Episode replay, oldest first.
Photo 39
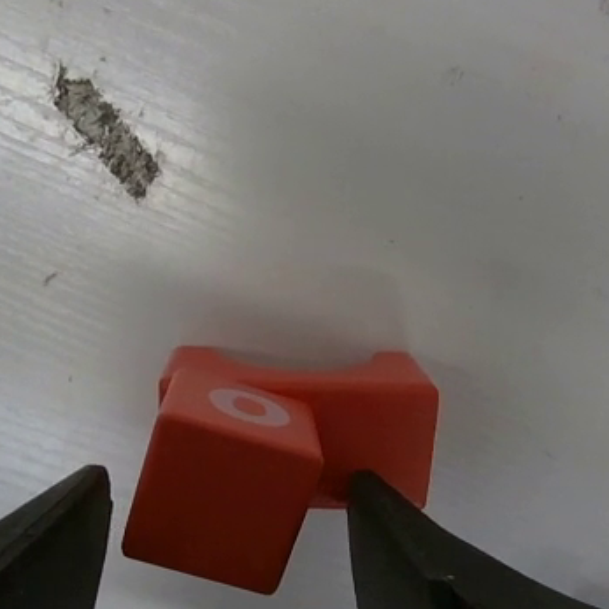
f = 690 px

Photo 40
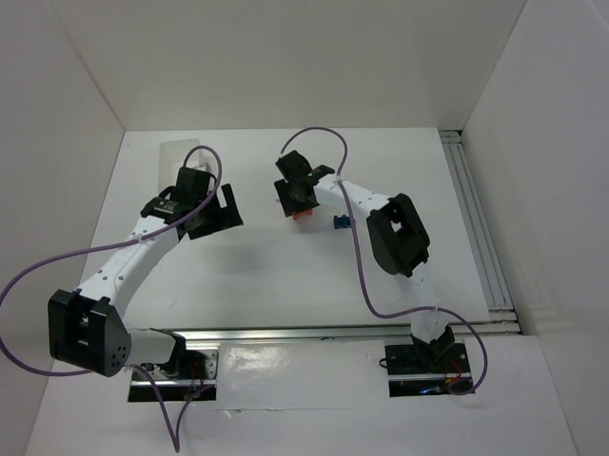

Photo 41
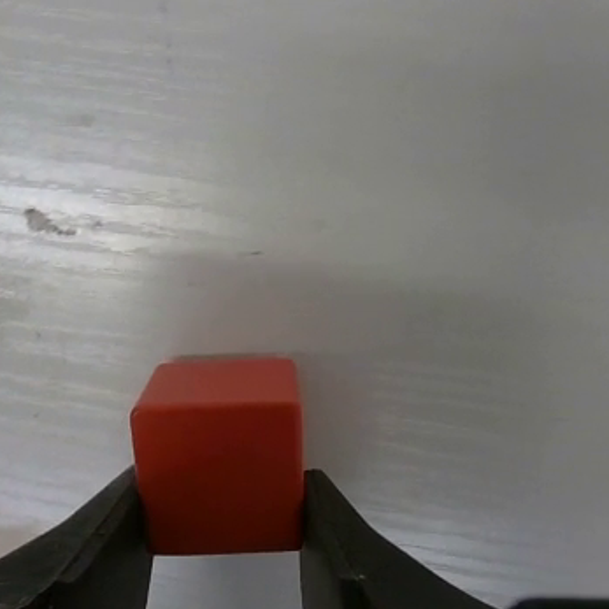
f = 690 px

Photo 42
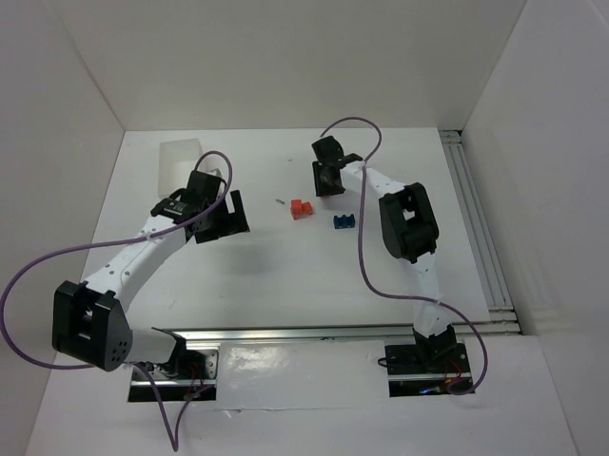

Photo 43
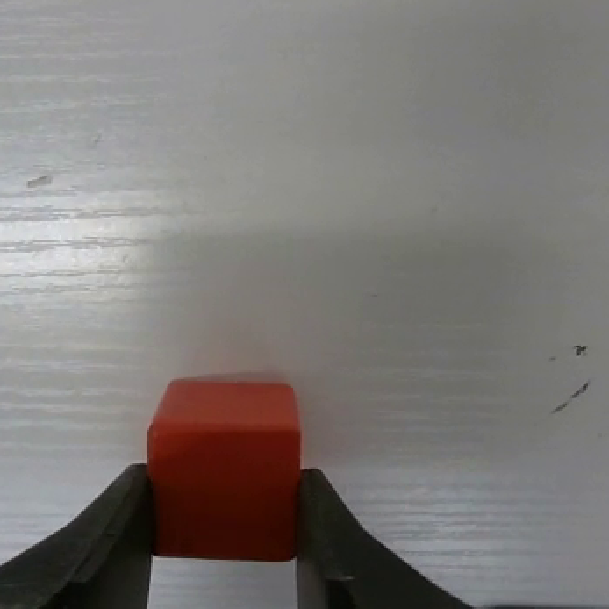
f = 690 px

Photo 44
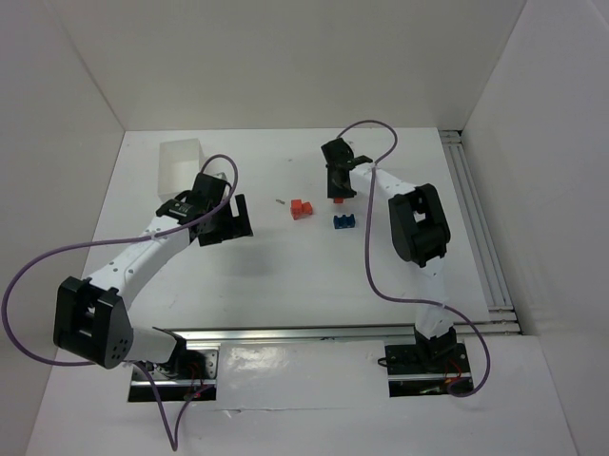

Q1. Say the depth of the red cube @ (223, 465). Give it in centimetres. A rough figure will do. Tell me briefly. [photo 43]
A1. Close to 13 cm.

